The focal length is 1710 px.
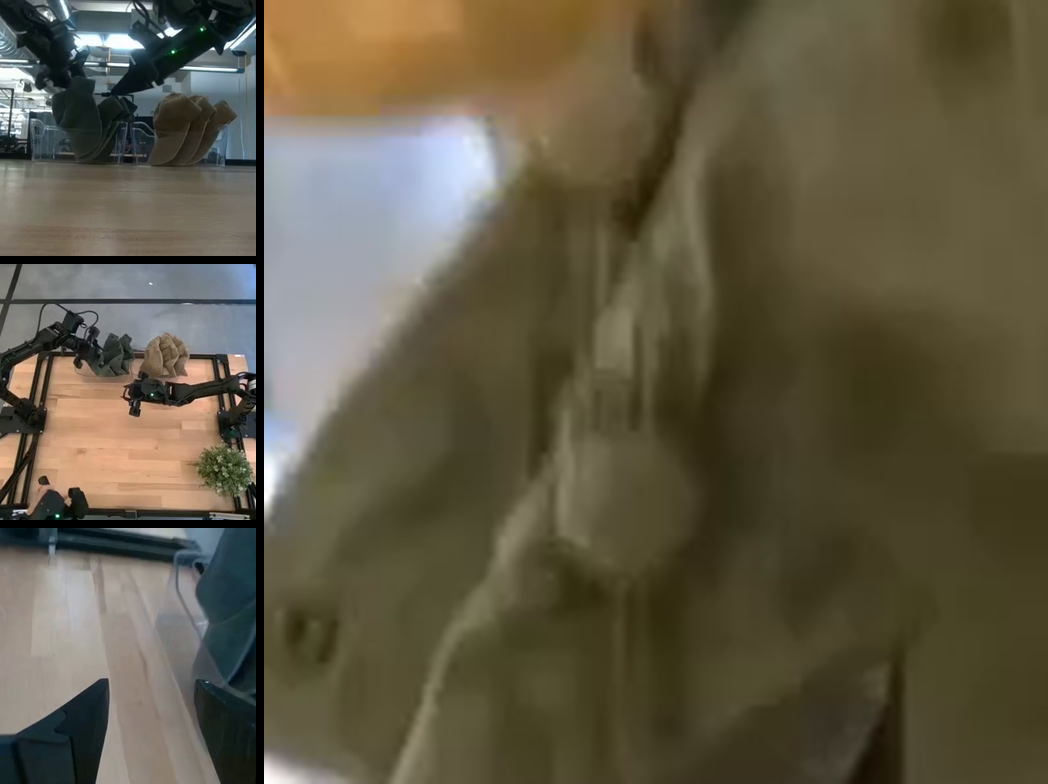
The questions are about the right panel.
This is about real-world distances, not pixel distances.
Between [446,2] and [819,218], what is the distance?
125 mm

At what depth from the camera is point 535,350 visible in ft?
0.722

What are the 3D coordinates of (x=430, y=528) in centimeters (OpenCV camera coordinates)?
(-2.7, 1.7, 22.2)

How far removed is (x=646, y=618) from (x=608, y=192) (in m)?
0.059

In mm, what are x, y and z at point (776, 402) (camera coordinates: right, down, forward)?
(13, 1, 179)

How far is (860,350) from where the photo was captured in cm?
17.3

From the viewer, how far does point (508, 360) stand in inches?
8.75

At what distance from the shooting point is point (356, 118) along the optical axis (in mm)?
307

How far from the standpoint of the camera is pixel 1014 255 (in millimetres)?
162

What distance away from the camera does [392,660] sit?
21.7 cm

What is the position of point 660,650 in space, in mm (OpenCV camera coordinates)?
(1, 27, 181)

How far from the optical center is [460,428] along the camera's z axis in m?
0.224

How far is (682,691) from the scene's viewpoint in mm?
179

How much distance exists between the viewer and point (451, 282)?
0.230m

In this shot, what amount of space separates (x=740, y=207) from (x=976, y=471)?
0.042 m
